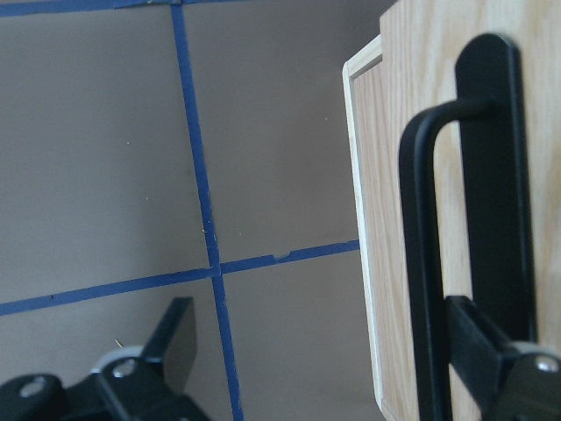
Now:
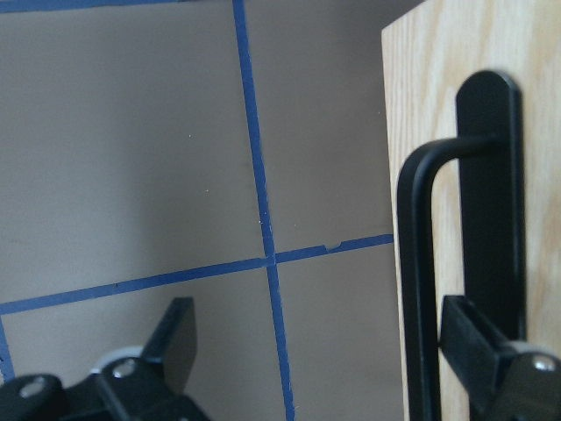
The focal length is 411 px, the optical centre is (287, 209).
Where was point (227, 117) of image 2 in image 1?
[167, 124]
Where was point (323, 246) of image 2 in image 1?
[271, 256]
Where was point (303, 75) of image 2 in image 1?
[245, 81]
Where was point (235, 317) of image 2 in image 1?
hidden
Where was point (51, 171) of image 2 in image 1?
out of view
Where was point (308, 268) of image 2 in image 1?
[256, 279]
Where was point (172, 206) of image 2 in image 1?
[111, 215]
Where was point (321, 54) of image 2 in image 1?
[263, 60]
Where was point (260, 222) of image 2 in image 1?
[204, 231]
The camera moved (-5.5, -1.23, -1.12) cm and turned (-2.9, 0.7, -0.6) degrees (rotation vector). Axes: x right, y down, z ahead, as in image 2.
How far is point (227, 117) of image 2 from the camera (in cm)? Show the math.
Match in image 1: (167, 124)
Lens distortion: small
Corrected for the turn = (167, 124) rotated by (2.9, -0.7, 0.6) degrees = (161, 100)
Disparity in x = 161 - 227 = -66 px
Pixels from centre = 161 - 287 = -126 px
Depth = (focal length × move right - pixels from centre × move ahead) / disparity = (411 × (-5.5) - (-126) × (-1.12)) / (-66) = (-2260.5 - 141.12) / (-66) = -2401.62 / (-66) = 36.4 cm
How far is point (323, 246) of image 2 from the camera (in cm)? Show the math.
Match in image 1: (271, 256)
Lens distortion: small
Corrected for the turn = (271, 256) rotated by (2.9, -0.7, 0.6) degrees = (266, 235)
Disparity in x = 266 - 323 = -57 px
Pixels from centre = 266 - 287 = -21 px
Depth = (focal length × move right - pixels from centre × move ahead) / disparity = (411 × (-5.5) - (-21) × (-1.12)) / (-57) = (-2260.5 - 23.52) / (-57) = -2284.02 / (-57) = 40.1 cm
